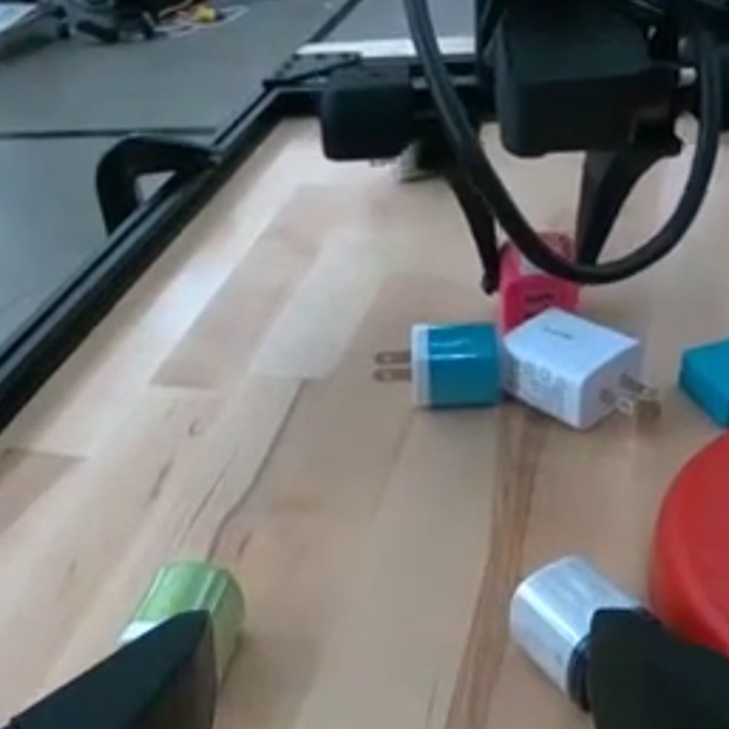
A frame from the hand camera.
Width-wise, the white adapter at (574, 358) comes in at 4.0 centimeters.
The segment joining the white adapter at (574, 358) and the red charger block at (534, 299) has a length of 5.9 centimeters.
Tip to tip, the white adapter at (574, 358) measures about 6.6 centimeters.
